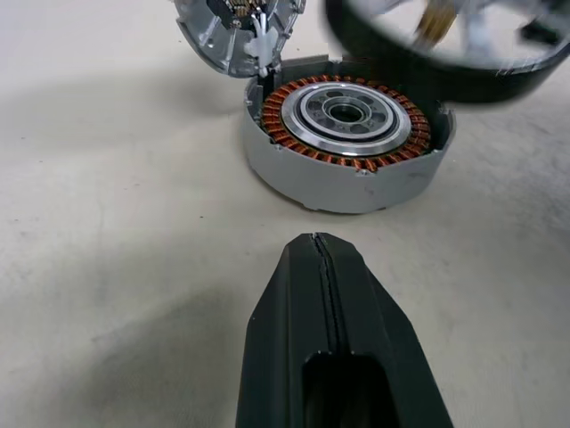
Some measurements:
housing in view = true
